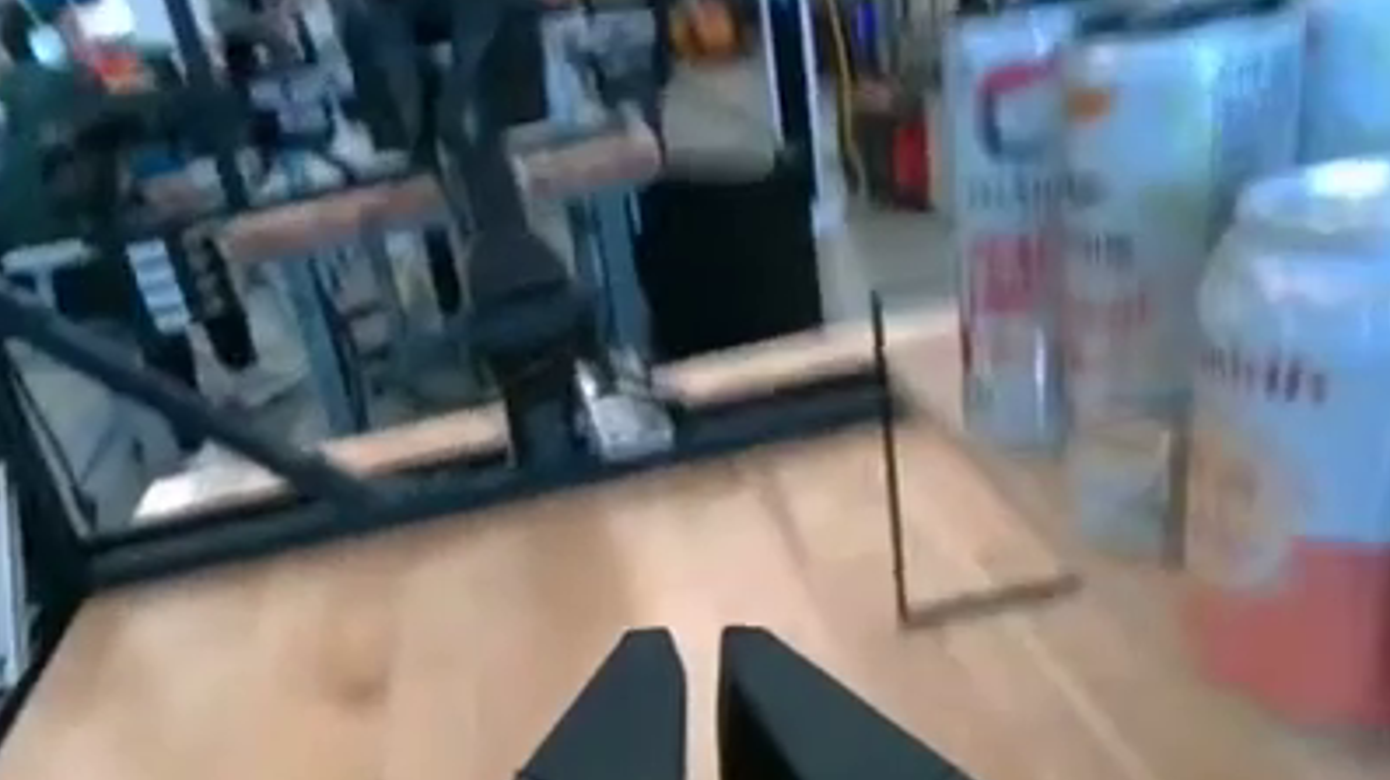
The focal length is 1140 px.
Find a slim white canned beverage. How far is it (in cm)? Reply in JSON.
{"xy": [1181, 82], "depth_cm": 28.0}
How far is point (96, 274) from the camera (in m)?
2.07
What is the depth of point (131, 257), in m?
2.08
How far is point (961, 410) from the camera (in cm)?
46.4
